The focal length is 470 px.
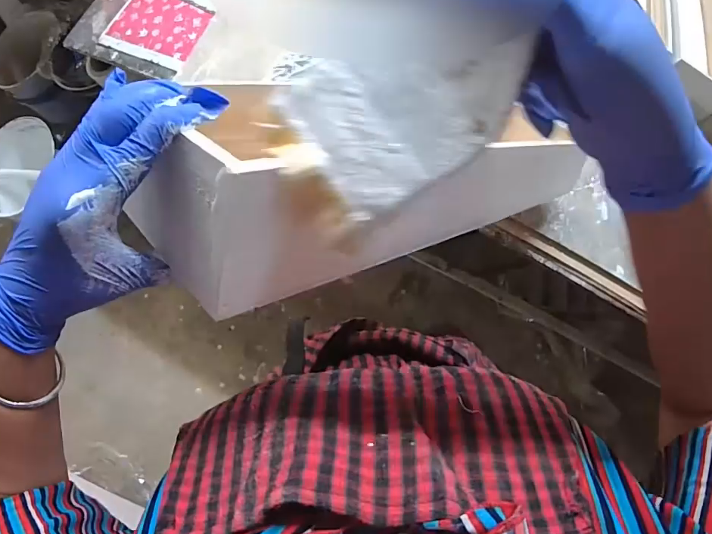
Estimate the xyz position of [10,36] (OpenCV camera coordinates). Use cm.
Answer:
(-110.1, -75.0, 105.8)

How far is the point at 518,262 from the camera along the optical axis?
115.0 centimetres

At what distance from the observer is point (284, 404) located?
0.867 feet

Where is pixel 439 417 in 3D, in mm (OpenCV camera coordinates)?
(49, 85, 253)

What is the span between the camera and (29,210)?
7.40 inches

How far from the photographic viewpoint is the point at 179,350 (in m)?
1.25

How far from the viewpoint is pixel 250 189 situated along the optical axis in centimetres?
17.8

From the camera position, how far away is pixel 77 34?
71.1cm

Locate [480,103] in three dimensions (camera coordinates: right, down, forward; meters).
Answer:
(0.050, -0.063, 0.169)

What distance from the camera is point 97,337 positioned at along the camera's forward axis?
116.7 cm

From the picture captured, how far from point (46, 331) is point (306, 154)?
6.67 inches

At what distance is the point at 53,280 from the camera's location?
0.632 ft

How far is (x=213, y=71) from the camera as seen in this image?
687mm

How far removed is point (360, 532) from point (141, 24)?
86.8 centimetres

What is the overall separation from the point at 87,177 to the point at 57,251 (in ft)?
0.13
